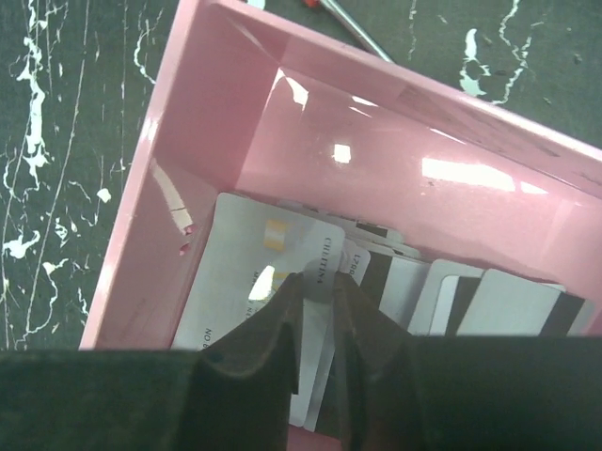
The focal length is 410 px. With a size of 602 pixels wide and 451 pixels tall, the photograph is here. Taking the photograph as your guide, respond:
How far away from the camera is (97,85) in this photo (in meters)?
0.182

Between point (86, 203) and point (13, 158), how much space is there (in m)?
0.040

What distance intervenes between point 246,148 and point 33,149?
104 mm

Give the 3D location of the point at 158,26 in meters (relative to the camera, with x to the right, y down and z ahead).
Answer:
(-0.059, -0.083, 0.173)

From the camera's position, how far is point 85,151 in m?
0.189

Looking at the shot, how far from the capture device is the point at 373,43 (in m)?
0.151

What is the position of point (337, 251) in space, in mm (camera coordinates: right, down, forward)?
(14, 10, 157)

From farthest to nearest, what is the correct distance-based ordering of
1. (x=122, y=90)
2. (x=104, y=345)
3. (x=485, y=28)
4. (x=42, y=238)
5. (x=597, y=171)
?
(x=42, y=238) > (x=122, y=90) > (x=485, y=28) > (x=104, y=345) > (x=597, y=171)

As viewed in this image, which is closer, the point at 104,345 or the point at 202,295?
the point at 104,345

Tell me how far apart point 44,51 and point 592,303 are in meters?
0.254

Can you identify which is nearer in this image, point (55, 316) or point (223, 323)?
point (223, 323)

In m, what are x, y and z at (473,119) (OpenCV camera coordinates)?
(0.045, -0.028, 0.105)

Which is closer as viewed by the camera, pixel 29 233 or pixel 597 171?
pixel 597 171

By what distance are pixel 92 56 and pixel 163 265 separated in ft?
0.347

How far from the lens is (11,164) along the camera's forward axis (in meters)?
0.197

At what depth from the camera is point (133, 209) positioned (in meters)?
0.106

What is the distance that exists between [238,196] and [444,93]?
0.305ft

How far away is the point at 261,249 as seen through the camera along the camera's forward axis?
16.4cm

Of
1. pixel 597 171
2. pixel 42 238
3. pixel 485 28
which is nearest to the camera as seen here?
pixel 597 171

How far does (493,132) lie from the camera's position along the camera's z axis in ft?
0.368

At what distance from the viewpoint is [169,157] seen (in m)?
0.112

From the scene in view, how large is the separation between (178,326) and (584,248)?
0.551ft

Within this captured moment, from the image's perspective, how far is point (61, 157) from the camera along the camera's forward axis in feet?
0.629
